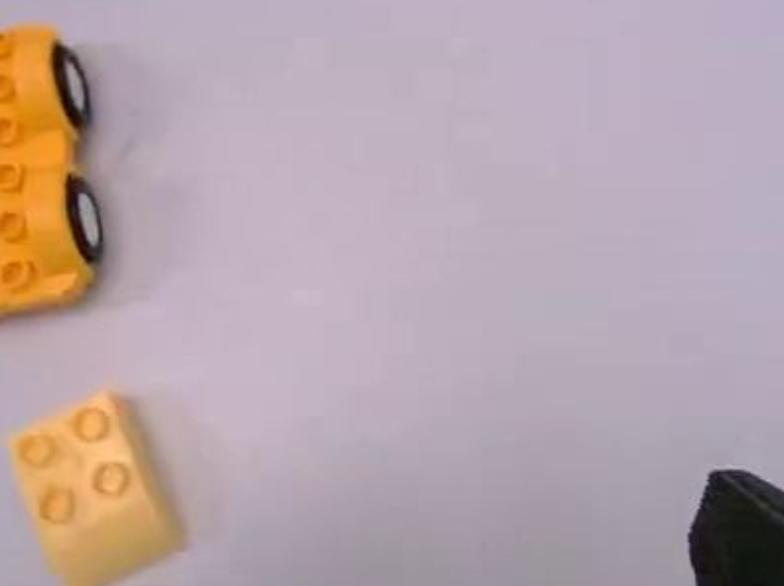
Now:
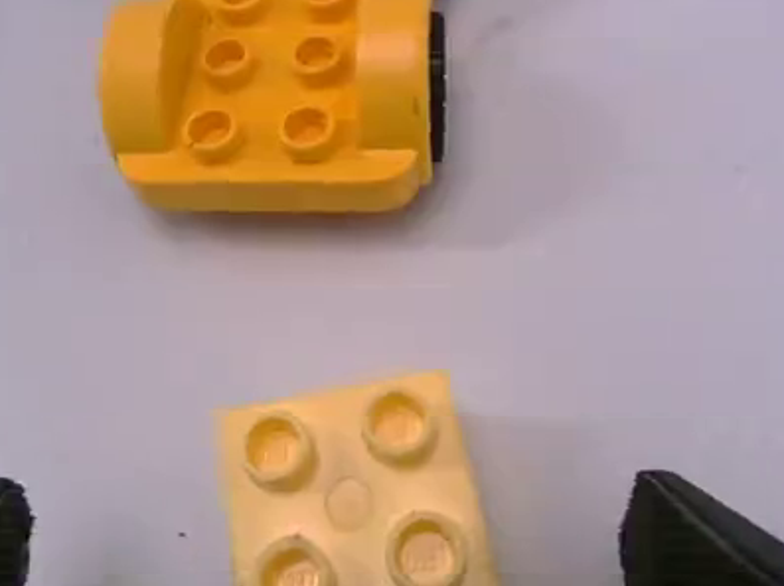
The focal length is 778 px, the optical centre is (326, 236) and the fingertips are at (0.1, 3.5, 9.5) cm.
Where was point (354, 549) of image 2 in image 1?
[78, 484]
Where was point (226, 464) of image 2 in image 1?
[11, 461]
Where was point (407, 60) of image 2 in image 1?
[57, 230]
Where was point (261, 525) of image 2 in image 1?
[34, 483]
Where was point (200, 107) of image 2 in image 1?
out of view
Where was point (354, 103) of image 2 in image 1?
[34, 252]
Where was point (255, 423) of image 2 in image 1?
[21, 439]
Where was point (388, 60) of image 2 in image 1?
[46, 231]
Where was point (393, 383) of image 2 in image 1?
[83, 405]
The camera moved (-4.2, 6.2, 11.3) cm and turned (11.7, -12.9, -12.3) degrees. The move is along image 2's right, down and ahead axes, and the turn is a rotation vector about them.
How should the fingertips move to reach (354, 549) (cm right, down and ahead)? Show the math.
Match in image 1: (78, 484)
Lens distortion: small
Without the rotation = (78, 484) rotated by (-11.7, 12.9, 12.3) degrees = (183, 610)
Disparity in x = 183 − 354 = -171 px
Pixels from centre = 183 − 326 = -143 px
Depth = (focal length × move right − pixels from centre × move ahead) ÷ disparity = (778 × (-4.2) − (-143) × 11.3) ÷ (-171) = (-3267.6 − (-1615.9)) ÷ (-171) = -1651.7 ÷ (-171) = 9.7 cm
Right of the camera = (x − centre x) × depth ÷ focal length = (354 − 326) × 9.7 ÷ 778 = 0.3 cm
Down from the camera = (y − centre y) × depth ÷ focal length = (549 − 236) × 9.7 ÷ 778 = 3.9 cm
From the fingertips = (right, down, depth) − fingertips = (0.3, 3.9, 9.7) − (0.1, 3.5, 9.5) = (0.2, 0.4, 0.2) cm
Is that point where the fingertips would close? yes
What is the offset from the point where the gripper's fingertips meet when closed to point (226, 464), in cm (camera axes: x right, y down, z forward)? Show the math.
Match in image 1: (11, 461)
Lens distortion: small
Without the rotation = (11, 461) rotated by (-11.7, 12.9, 12.3) degrees = (128, 566)
Disparity in y = 566 − 464 = 102 px
Pixels from centre = 566 − 236 = 330 px
Depth = (focal length × move down − pixels from centre × move ahead) ÷ disparity = (778 × 6.2 − 330 × 11.3) ÷ 102 = (4823.6 − 3729) ÷ 102 = 1094.6 ÷ 102 = 10.7 cm
Right of the camera = (x − centre x) × depth ÷ focal length = (226 − 326) × 10.7 ÷ 778 = -1.4 cm
Down from the camera = (y − centre y) × depth ÷ focal length = (464 − 236) × 10.7 ÷ 778 = 3.1 cm
From the fingertips = (right, down, depth) − fingertips = (-1.4, 3.1, 10.7) − (0.1, 3.5, 9.5) = (-1.5, -0.4, 1.2) cm
Is that point where the fingertips would close? maybe
